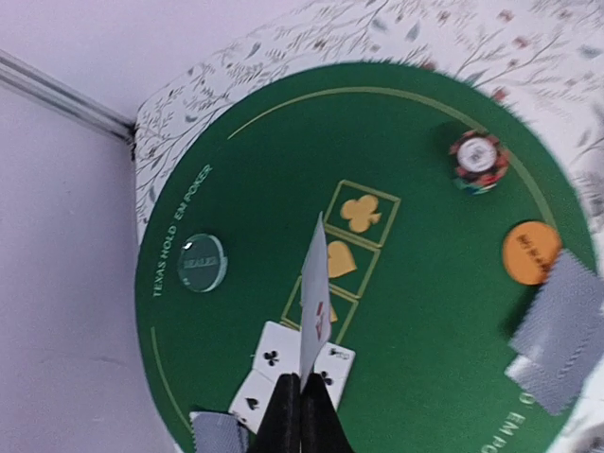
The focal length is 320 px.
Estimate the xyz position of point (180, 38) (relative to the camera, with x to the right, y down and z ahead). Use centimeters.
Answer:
(-16.0, -24.9, 35.6)

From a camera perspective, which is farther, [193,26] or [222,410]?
[193,26]

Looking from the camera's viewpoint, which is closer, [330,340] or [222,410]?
[330,340]

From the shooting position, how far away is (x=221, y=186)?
0.336 m

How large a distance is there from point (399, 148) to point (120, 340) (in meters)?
0.405

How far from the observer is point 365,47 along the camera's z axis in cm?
30.2

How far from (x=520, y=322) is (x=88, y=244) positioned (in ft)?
1.593

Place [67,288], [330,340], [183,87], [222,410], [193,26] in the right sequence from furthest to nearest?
[183,87] > [193,26] > [67,288] > [222,410] > [330,340]

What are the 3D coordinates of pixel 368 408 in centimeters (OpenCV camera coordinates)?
(5.5, 15.0, 23.4)

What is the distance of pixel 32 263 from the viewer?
0.283m

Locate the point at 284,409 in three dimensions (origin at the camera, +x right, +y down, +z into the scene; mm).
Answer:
(-4, 45, 71)

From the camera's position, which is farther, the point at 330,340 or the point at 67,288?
the point at 67,288

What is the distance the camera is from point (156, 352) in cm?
33.2

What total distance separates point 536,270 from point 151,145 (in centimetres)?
46.3

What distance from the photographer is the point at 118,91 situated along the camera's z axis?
401 millimetres

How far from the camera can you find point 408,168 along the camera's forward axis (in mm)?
261

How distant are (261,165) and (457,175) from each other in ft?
0.612

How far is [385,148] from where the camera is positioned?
0.272 metres

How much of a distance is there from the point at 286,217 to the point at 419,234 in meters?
0.121

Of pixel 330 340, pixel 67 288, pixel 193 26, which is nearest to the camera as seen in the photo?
pixel 330 340

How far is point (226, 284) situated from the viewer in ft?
1.017

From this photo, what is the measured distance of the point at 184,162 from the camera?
14.48 inches

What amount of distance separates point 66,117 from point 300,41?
35.4cm
